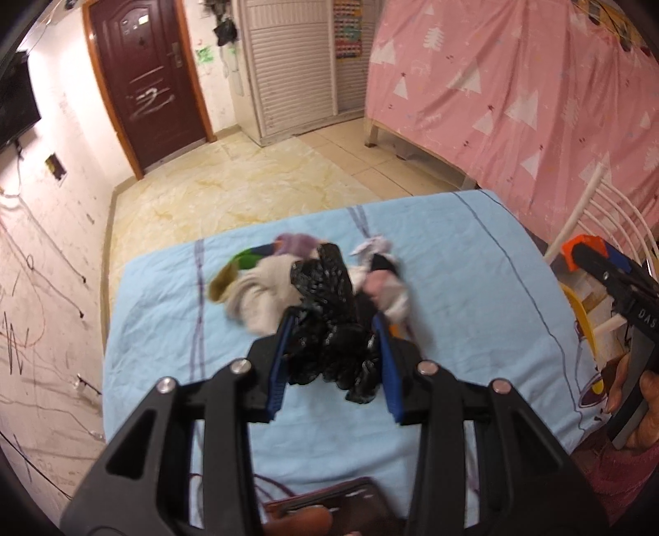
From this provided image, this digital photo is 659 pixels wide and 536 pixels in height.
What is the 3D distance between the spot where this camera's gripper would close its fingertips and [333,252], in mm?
39

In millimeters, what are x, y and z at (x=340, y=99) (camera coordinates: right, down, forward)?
(67, -1544, 2087)

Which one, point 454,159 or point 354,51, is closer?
point 454,159

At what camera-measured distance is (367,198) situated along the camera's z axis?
1525 mm

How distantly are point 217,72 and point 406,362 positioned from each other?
8.653 feet

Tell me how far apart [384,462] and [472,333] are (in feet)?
0.493

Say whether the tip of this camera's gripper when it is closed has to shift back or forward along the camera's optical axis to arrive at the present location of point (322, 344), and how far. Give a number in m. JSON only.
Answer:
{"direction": "back", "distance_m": 0.034}

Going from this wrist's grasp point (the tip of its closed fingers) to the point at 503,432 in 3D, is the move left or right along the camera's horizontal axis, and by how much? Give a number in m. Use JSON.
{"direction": "right", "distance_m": 0.045}

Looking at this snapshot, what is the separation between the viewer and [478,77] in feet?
3.085

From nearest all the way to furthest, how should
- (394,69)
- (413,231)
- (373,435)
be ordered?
(373,435)
(413,231)
(394,69)

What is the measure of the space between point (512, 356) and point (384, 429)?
0.491 ft

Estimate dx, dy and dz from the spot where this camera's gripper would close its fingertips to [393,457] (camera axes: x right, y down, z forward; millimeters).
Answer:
(49, 124, 26)

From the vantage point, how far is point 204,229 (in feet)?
4.644

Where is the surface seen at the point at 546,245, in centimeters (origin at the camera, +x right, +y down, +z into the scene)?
(117.4, -8.7, 103.5)

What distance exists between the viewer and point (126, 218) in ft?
5.066

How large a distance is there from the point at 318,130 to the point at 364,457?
7.886 ft

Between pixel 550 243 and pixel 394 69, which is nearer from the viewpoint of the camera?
pixel 550 243

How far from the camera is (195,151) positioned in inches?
81.48

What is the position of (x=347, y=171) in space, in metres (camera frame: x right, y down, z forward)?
(0.097, -0.621, 1.699)

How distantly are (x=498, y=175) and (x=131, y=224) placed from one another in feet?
8.199

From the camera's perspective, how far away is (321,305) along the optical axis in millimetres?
111

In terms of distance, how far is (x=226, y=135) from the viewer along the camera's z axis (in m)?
2.222

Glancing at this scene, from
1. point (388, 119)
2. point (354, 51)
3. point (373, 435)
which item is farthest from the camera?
point (354, 51)

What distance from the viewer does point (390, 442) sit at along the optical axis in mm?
165

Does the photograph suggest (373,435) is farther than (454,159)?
No

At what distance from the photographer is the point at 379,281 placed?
0.199 metres

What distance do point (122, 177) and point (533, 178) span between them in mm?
3248
